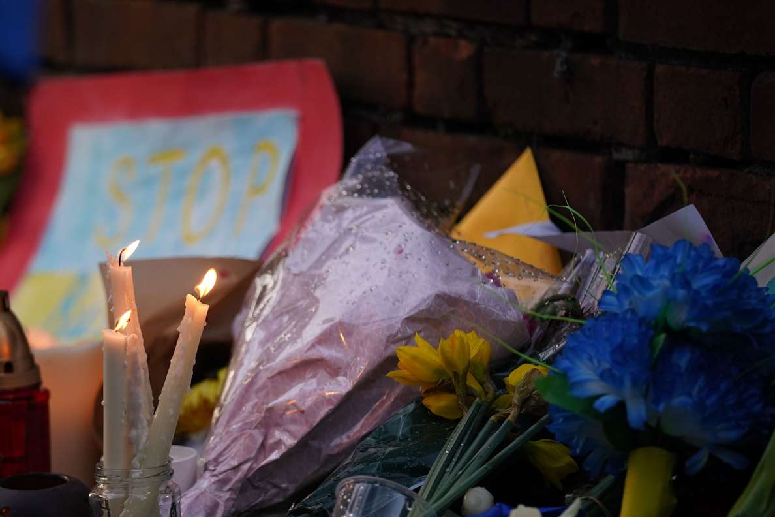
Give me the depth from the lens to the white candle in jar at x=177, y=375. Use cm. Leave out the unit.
140.6

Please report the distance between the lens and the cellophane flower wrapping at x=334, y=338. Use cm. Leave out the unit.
154.3

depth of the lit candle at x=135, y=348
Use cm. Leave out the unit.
140.7

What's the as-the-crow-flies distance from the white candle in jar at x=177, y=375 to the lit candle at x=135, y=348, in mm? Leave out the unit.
35

